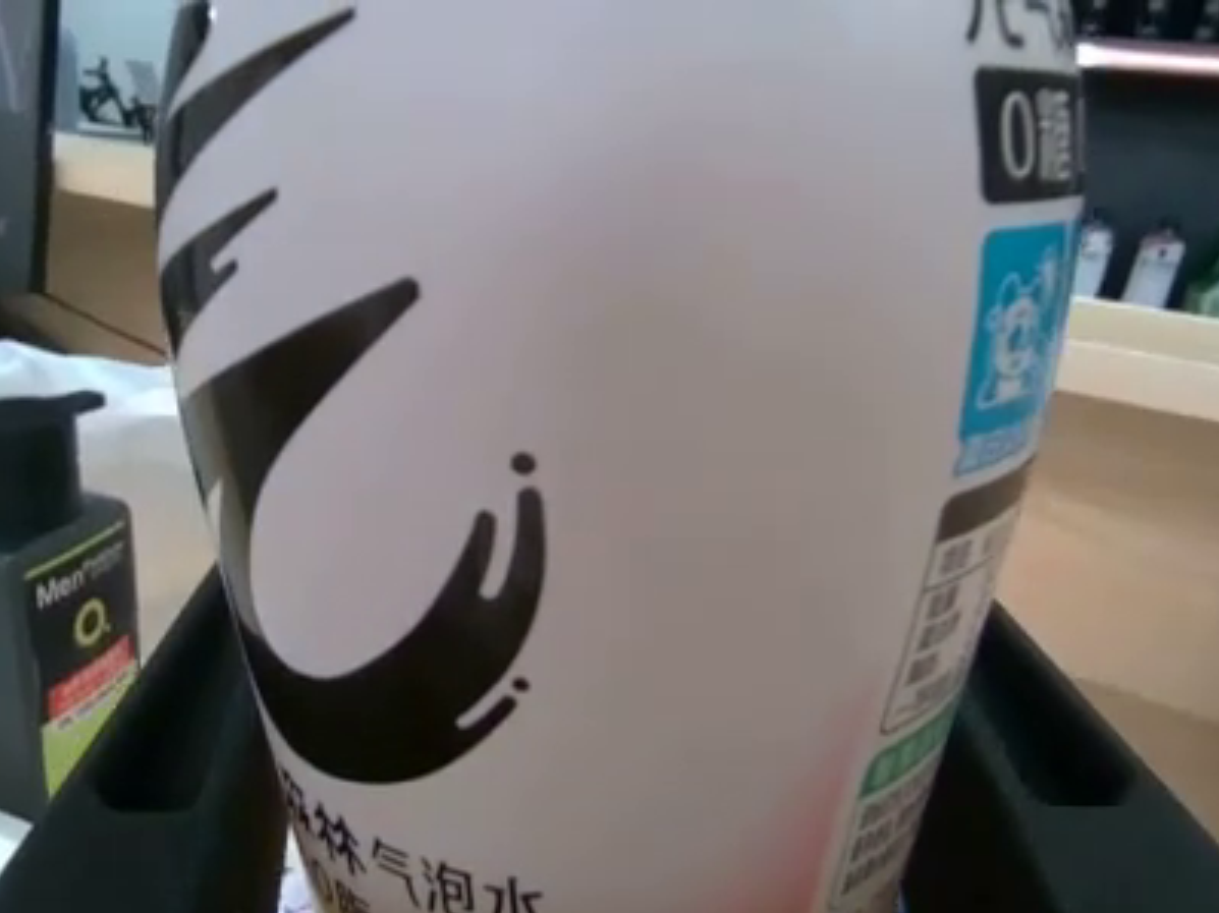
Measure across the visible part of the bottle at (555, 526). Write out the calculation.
Real size ≈ 5.6 cm
Edge pixels: (215, 526), (1012, 526)
Size in pixels = 1012 − 215 = 797 px
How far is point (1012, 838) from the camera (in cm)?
7.8
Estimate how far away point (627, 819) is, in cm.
7.0
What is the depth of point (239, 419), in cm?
6.5
